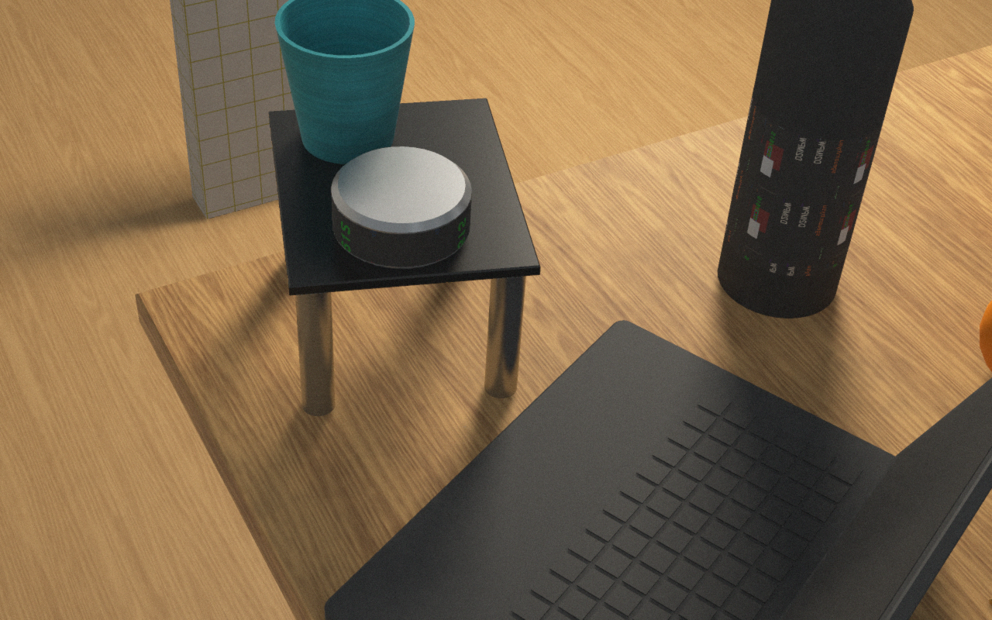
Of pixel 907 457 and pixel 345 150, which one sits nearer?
pixel 907 457

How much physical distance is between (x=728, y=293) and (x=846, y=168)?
0.142 m

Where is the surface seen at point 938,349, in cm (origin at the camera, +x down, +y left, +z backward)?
(2.8, -31.1, -100.6)

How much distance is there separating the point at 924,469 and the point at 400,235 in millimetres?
324

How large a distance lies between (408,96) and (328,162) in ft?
5.572

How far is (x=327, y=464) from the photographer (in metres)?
0.897

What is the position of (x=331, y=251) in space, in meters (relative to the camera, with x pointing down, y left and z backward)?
(-0.036, 0.100, -0.866)

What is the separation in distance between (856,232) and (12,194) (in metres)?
1.639

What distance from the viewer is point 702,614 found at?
0.809 m

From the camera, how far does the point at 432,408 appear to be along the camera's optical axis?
3.079 feet

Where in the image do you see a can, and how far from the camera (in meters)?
(401, 207), 0.845 meters

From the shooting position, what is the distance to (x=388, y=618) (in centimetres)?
79.8

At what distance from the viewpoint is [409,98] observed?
2.601 metres

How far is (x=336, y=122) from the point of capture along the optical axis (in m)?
0.905

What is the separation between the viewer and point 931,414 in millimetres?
957

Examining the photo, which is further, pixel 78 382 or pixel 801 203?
pixel 78 382

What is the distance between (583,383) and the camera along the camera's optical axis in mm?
946

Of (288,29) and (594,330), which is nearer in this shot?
(288,29)
